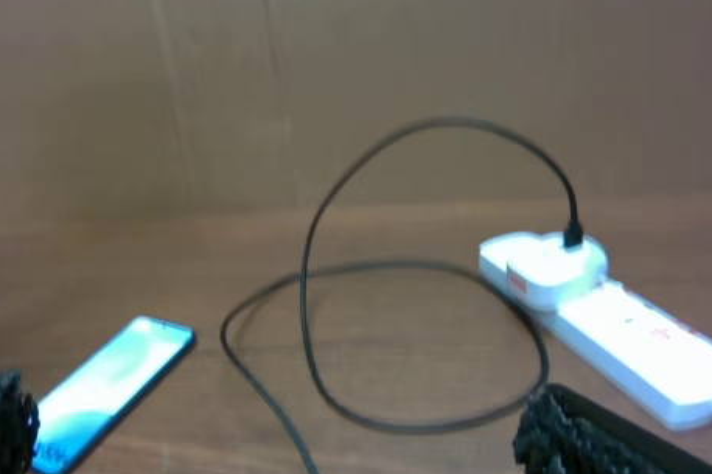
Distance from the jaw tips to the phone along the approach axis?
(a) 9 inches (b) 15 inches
(a)

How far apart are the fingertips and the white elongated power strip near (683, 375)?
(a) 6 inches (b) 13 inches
(b)

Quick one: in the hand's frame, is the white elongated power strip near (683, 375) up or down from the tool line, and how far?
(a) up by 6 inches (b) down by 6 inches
(b)

